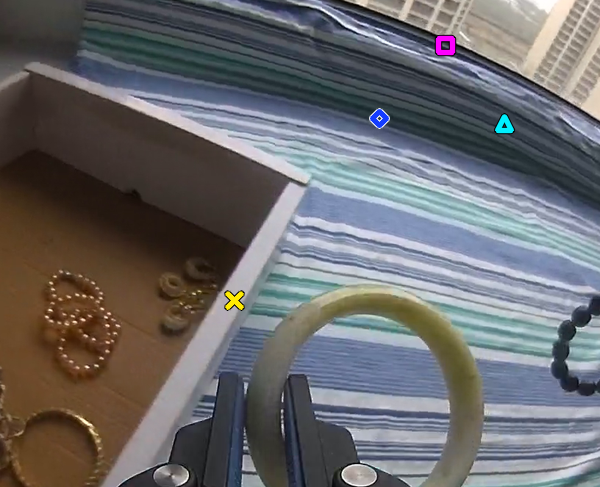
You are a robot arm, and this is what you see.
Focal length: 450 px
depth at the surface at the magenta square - 75.8 centimeters
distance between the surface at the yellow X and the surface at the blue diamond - 53.5 centimeters
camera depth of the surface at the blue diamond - 72.0 centimeters
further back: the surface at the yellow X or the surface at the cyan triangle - the surface at the cyan triangle
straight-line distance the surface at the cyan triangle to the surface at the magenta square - 17.8 centimeters
